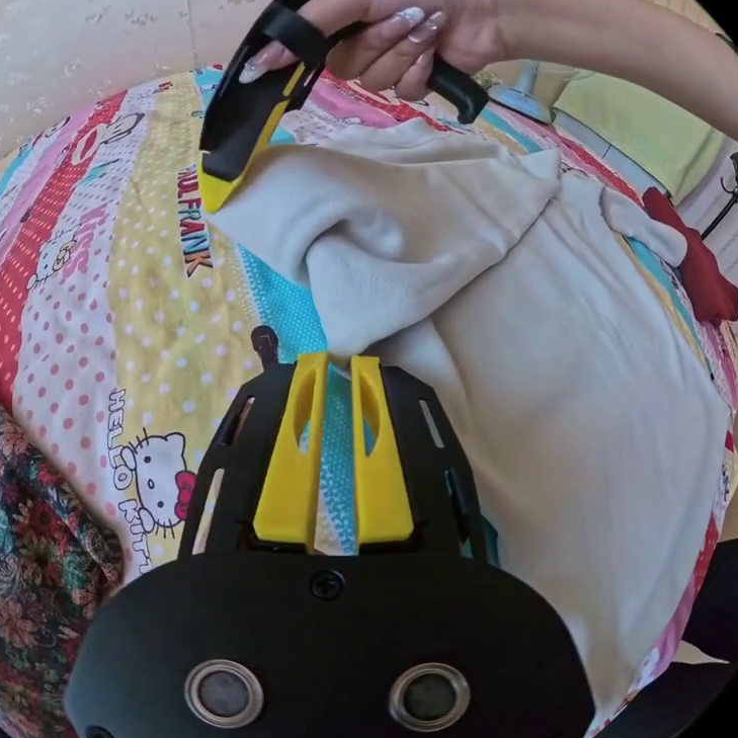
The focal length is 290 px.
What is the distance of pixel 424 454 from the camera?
82mm

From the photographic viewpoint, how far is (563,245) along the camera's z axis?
32.2 cm

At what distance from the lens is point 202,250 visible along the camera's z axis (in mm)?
210

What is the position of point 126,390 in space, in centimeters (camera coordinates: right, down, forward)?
(-17.3, 1.6, 15.8)

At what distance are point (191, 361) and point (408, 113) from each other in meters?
0.666

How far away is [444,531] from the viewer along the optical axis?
0.064 meters

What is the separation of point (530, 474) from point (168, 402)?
10.37 inches

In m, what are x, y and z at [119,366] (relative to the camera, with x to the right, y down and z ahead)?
(-0.186, -0.001, 0.164)

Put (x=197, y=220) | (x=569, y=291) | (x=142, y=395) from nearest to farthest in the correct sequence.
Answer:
1. (x=142, y=395)
2. (x=197, y=220)
3. (x=569, y=291)

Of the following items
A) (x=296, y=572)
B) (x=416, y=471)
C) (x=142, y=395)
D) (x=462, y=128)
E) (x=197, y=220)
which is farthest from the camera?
(x=462, y=128)

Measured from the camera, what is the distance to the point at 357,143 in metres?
0.310

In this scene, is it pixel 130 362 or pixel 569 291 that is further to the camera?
pixel 569 291

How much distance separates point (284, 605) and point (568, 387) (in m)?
0.277

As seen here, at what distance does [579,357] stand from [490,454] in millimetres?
156

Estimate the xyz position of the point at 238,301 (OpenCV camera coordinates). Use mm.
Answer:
(-101, -53, 203)

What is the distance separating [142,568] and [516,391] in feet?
0.971

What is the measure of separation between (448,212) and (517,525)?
0.966 feet

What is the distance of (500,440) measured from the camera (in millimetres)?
196

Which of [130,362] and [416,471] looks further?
[130,362]

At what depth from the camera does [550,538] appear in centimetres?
17.2

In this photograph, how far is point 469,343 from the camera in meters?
0.225

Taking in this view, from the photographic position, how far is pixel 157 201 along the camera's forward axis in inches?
8.72

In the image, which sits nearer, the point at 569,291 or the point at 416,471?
the point at 416,471
